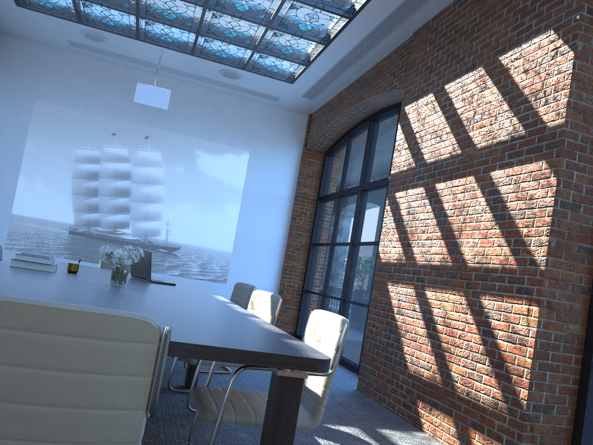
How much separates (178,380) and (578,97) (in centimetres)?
383

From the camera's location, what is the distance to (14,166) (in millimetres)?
7887

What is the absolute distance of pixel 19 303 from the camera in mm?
1287

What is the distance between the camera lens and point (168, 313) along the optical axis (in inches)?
99.0

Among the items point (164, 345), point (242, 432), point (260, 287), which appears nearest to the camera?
point (164, 345)

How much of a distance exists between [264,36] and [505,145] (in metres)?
3.77

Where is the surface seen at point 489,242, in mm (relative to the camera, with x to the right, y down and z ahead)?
(1451, -4, 3866)

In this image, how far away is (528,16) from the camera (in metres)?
3.90

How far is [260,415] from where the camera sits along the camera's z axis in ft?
8.22

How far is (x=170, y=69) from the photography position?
8.15m

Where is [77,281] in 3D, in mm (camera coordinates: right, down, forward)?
(-1489, 261, 3496)

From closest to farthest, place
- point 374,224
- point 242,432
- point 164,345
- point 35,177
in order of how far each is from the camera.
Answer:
point 164,345 → point 242,432 → point 374,224 → point 35,177

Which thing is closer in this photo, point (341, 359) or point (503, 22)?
point (503, 22)

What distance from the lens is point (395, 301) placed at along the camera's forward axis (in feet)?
16.6

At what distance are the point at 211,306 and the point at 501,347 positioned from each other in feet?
6.57

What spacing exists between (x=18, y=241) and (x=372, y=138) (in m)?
5.61

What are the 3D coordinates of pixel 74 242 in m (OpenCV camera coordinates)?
(-3.52, -0.01, 8.13)

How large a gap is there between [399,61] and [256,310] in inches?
141

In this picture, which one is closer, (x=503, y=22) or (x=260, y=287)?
(x=503, y=22)

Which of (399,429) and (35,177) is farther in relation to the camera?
(35,177)

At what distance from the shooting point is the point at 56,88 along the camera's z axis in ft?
26.5

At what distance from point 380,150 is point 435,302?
3342 mm

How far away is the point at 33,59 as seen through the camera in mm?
7988
